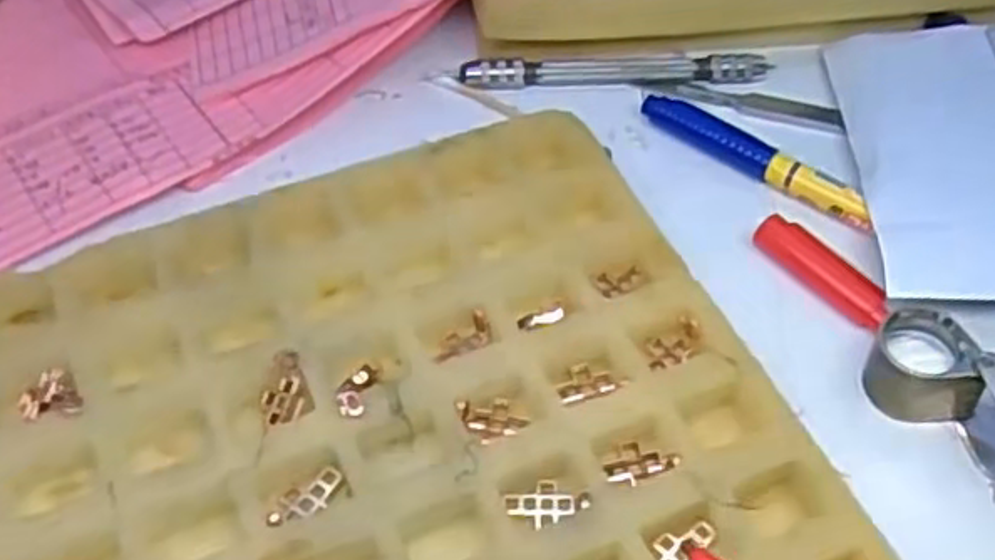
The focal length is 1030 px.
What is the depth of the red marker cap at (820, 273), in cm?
30.5
